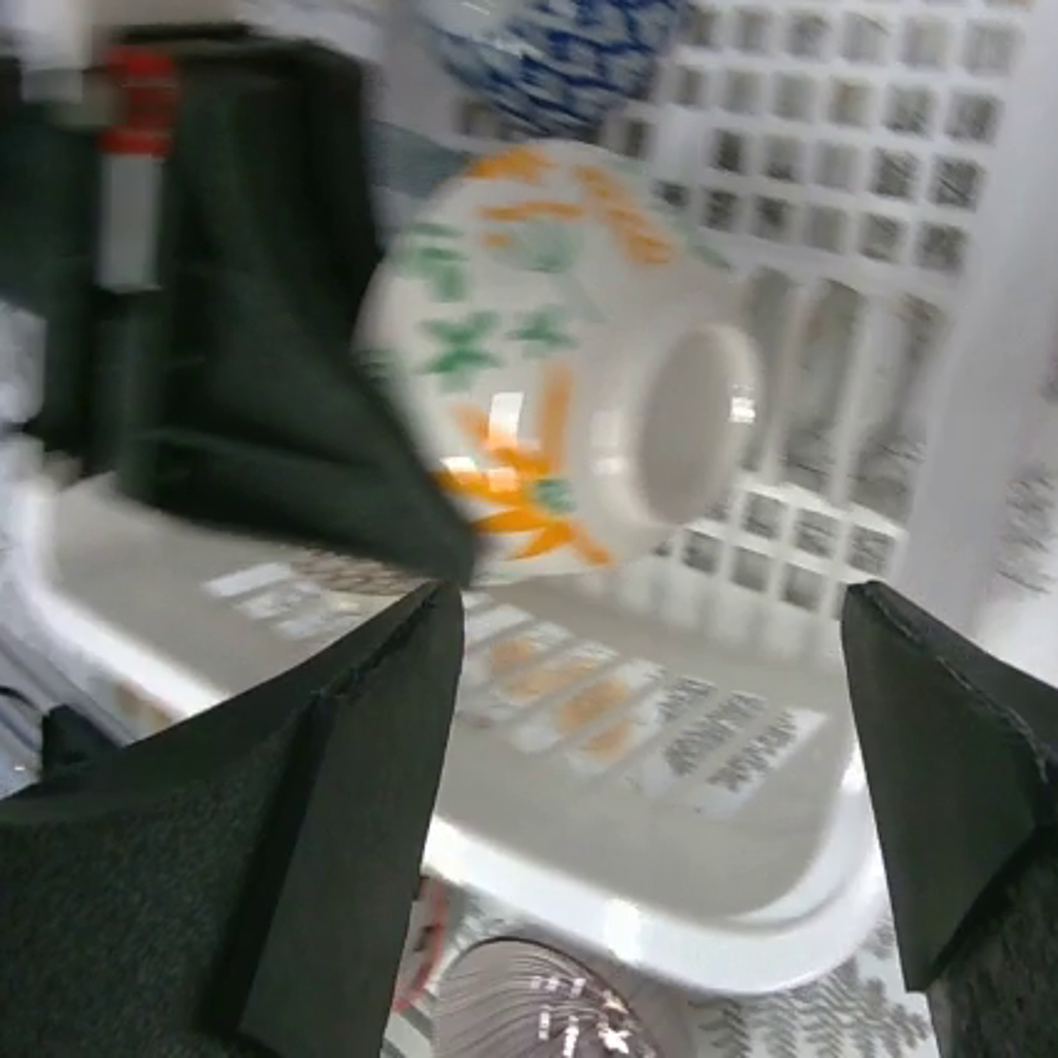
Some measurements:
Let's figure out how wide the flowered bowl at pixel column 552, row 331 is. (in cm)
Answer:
8.5 cm.
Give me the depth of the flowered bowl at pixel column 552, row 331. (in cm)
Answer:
21.6 cm.
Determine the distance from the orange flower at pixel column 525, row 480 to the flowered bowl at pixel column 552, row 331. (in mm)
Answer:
34 mm.
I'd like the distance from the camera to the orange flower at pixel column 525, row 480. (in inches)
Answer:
8.7 in.
